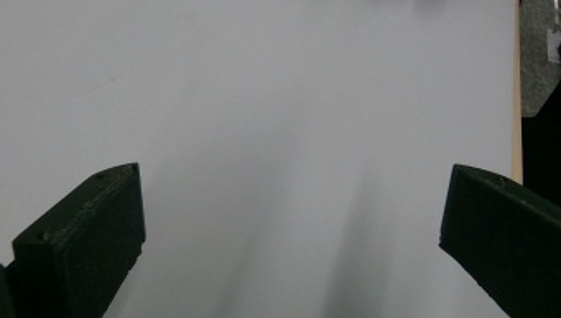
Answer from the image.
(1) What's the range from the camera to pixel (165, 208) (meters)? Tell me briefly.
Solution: The z-distance from the camera to pixel (165, 208) is 0.150 meters.
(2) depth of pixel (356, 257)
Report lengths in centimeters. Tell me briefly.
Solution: In camera coordinates, pixel (356, 257) has a depth of 14.6 centimeters.
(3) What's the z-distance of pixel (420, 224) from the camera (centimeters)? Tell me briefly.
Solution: The distance between the lens and pixel (420, 224) is 15.6 centimeters.
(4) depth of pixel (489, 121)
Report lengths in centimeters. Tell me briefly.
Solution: The camera sees pixel (489, 121) at a depth of 19.0 centimeters.
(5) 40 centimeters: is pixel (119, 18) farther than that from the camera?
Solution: nope
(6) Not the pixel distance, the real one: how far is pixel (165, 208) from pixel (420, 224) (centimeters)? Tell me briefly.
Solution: The vector from pixel (165, 208) to pixel (420, 224) has a length of 10.9 centimeters.
